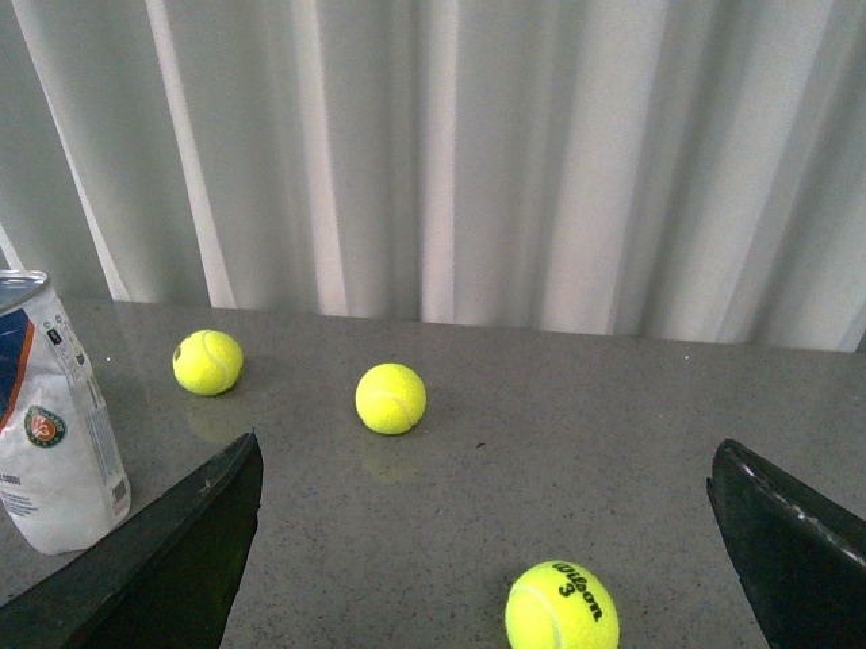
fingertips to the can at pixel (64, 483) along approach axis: 0.183 meters
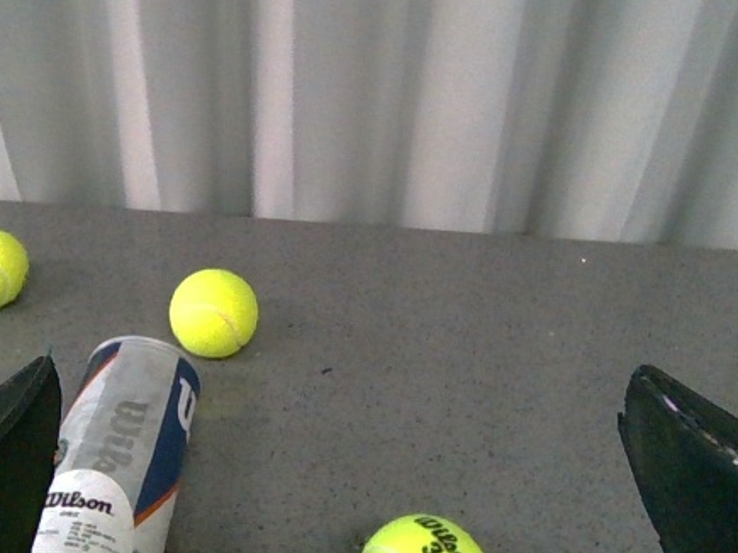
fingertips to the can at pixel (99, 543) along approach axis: 0.122 meters
